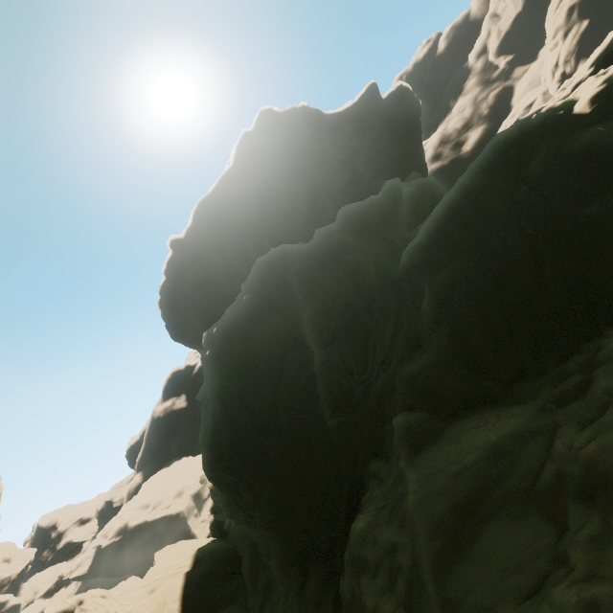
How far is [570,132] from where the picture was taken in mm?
13195

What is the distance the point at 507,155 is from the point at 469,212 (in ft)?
12.7

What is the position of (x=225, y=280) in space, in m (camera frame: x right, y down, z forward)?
(-10.79, -3.51, 40.88)

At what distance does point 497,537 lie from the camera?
8.88 m

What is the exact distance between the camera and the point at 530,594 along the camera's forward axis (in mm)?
7492

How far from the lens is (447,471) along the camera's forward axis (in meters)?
11.3

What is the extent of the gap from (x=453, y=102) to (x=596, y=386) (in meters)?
93.1

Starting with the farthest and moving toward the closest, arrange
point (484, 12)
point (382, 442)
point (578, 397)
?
point (484, 12) → point (382, 442) → point (578, 397)

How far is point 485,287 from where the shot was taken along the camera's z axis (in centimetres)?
1439

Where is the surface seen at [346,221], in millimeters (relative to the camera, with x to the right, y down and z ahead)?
(2711, -5782, 20906)

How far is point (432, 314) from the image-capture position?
1570cm

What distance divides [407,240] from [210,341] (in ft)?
50.5

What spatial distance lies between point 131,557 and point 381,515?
8076 cm

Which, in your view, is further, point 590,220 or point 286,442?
point 286,442

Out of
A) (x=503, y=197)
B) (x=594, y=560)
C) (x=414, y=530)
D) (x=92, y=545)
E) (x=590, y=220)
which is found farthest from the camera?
(x=92, y=545)

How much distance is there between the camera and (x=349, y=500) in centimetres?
1928

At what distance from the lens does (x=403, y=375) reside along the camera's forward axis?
1691 centimetres

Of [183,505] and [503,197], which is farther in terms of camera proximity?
[183,505]

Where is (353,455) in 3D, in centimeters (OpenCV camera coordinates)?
(305, 958, 1972)

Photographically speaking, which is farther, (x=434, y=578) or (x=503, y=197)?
(x=503, y=197)

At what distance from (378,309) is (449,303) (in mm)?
3705

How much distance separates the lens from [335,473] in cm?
1897

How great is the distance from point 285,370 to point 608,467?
1433 cm
